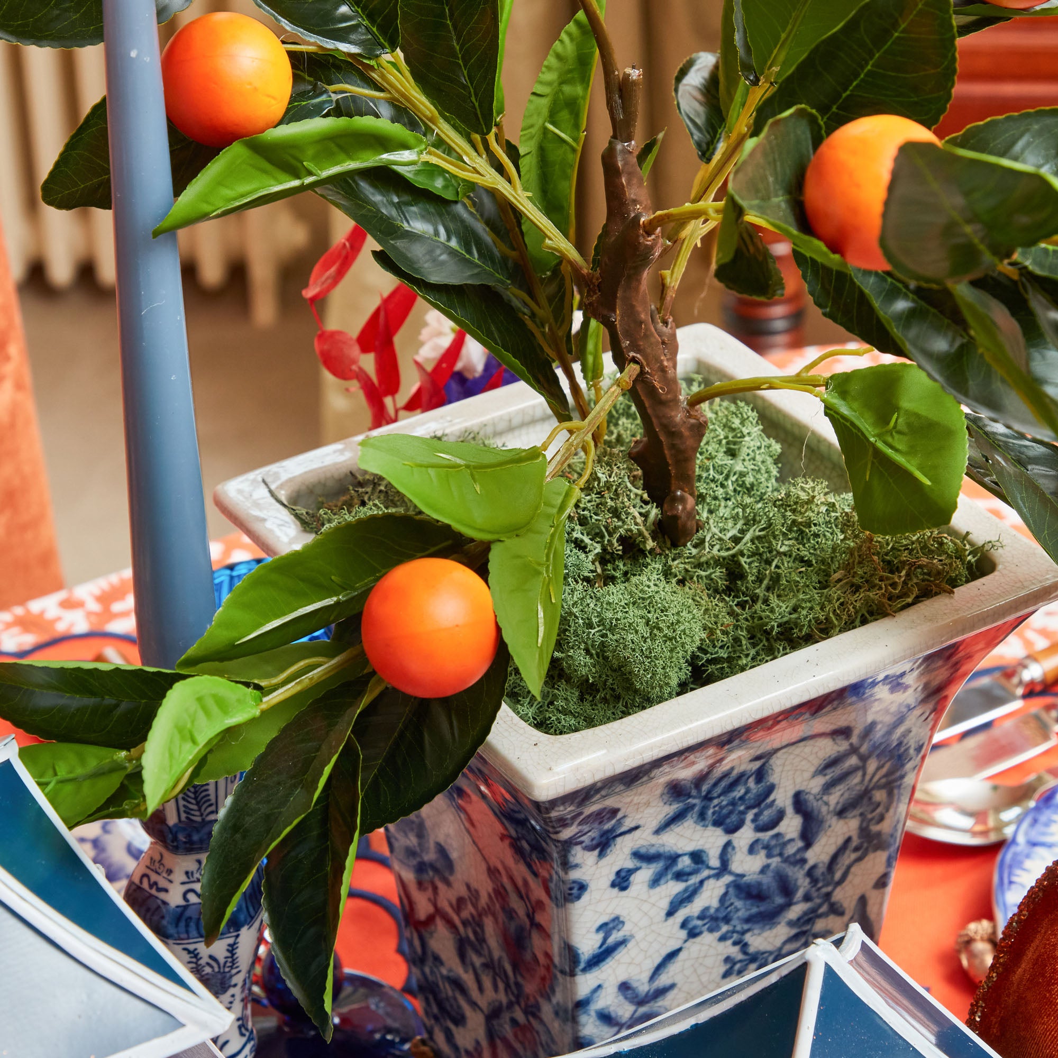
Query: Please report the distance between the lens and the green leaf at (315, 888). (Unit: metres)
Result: approx. 0.465 m
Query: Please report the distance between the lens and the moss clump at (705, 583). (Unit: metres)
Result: approx. 0.607 m
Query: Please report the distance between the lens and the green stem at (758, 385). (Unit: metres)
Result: approx. 0.557 m
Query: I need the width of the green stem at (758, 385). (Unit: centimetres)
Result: approx. 0.4 cm
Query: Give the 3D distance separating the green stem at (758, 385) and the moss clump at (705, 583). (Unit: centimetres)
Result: approx. 8.1 cm
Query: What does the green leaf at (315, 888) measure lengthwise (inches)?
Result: approx. 3.0 in
